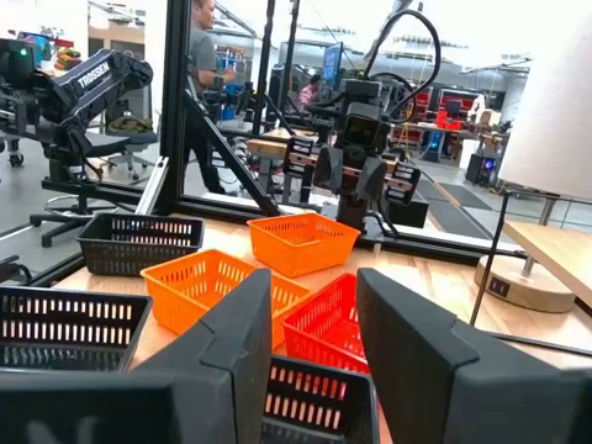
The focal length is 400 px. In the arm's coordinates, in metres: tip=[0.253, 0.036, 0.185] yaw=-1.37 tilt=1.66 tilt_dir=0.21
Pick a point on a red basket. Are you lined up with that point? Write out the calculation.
Red basket: at (326, 313)
Where the gripper would land if lowered straight down: below the picture
Offset right in the picture: about 0.060 m
Offset up in the picture: about 0.294 m
Picture right, in the arm's axes = (cos(yaw), sin(yaw)) = (cos(-1.37), sin(-1.37)) = (0.199, -0.980)
Picture up, in the arm's axes = (-sin(yaw), cos(yaw)) = (0.980, 0.199)
Move = offset right * picture right + offset up * picture up = 0.060 * (0.199, -0.980) + 0.294 * (0.980, 0.199) = (0.300, 0.000) m
Target = tip + move = (0.253, 0.036) + (0.300, 0.000) = (0.553, 0.036) m
Length of the move = sqrt(0.300^2 + 0.000^2) = 0.300 m
Lined up (within 0.02 m)? 0.300 >= 0.02, so no
